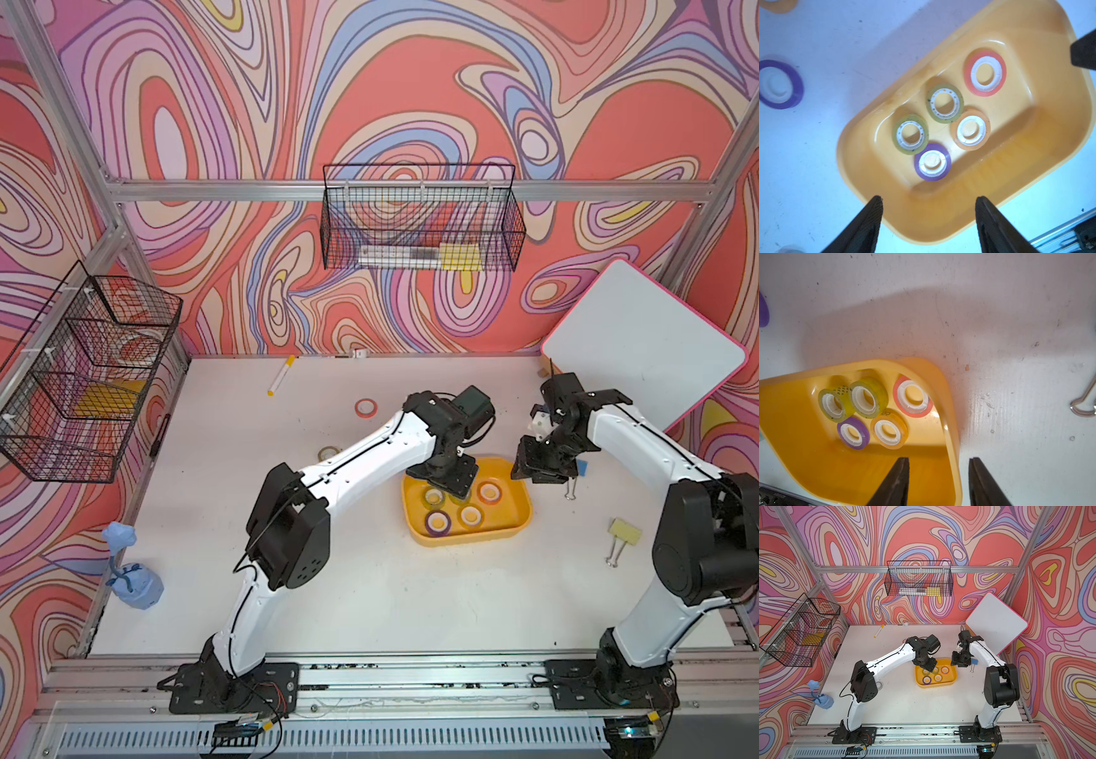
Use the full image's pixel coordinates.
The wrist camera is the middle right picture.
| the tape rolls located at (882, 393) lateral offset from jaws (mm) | left: 76 |
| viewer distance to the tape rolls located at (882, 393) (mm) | 181 |
